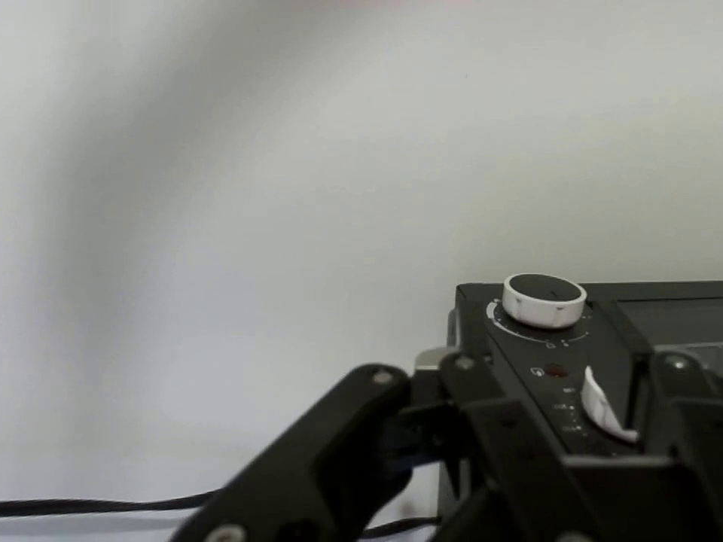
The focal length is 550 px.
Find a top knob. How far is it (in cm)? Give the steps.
Pixel: (544, 298)
Edge pixels: (503, 294), (583, 308)
Apparent span = sqrt((583 - 503)**2 + (308 - 294)**2) = 81 px
Physical span ~ 3.9 cm
Depth = focal length * physical span / apparent span = 550 * 3.9 / 81 = 26.5 cm
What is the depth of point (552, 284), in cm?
28.2
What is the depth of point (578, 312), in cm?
27.0
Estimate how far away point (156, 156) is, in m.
0.284
